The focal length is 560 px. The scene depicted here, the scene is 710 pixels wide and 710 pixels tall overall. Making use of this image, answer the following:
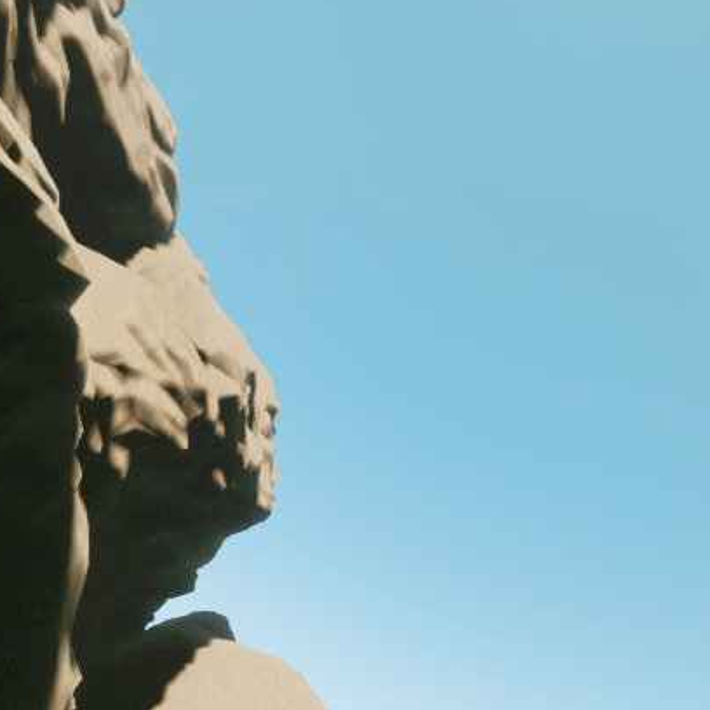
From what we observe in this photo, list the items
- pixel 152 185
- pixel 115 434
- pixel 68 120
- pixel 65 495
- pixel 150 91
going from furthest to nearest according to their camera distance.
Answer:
pixel 150 91
pixel 152 185
pixel 68 120
pixel 115 434
pixel 65 495

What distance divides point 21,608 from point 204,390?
16415 mm

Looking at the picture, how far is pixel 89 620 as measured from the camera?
103ft

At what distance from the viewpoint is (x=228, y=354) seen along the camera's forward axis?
41.1 m

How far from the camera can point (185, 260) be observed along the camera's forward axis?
4867cm

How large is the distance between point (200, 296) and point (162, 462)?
15.2 metres

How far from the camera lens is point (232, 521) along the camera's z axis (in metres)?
43.0

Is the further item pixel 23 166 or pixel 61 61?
pixel 61 61

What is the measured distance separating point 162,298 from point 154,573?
1922cm

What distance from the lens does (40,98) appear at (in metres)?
34.1

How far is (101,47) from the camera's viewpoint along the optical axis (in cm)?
4088

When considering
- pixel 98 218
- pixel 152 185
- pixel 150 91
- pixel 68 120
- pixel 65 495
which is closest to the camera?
pixel 65 495

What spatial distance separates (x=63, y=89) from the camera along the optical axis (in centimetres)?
3567

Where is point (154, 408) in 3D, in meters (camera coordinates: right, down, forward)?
(-10.93, 3.04, 30.21)

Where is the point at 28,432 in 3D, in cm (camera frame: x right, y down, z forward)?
(-1271, 313, 2166)

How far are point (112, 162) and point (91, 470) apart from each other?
24629mm

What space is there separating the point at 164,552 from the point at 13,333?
78.7ft

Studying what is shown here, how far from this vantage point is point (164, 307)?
3608cm

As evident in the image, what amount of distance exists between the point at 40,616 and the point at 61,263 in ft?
46.1

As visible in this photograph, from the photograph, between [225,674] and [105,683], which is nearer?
[105,683]

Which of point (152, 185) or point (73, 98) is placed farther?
point (152, 185)

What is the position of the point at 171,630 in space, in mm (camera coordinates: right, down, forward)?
(-12521, 18848, 36316)

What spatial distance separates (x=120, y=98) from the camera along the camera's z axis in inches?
1703
